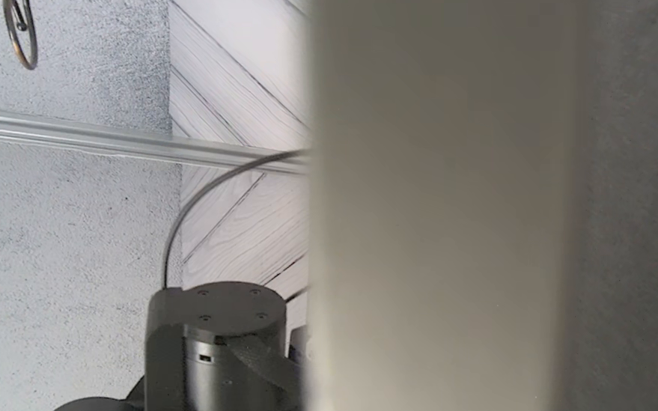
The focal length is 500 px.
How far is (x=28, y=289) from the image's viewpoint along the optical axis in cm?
80.4

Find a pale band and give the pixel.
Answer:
(441, 201)

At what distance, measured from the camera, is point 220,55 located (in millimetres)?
734

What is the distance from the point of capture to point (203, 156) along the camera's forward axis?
874 millimetres

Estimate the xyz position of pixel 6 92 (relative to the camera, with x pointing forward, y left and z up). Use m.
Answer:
(0.780, 0.399, 0.126)

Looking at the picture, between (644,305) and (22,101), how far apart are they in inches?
32.28

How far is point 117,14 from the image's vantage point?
68.8 centimetres

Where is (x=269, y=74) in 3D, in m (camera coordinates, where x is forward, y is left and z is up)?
(0.755, 0.070, 0.162)

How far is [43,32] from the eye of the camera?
70.1 centimetres

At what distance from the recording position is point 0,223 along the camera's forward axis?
31.97 inches

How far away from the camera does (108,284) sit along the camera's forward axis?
0.84m

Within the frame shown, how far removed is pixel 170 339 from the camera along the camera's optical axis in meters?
0.27
